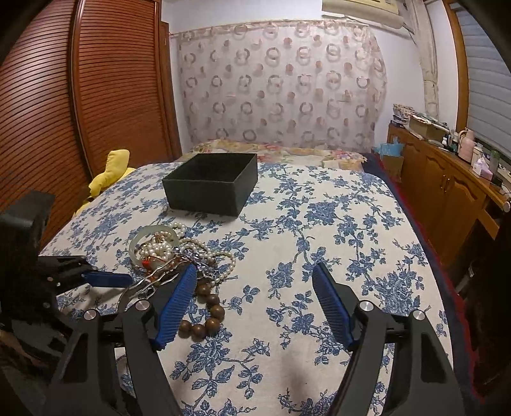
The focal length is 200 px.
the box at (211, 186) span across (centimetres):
16.1
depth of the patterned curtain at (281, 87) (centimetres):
173.6
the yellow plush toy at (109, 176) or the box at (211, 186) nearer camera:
box
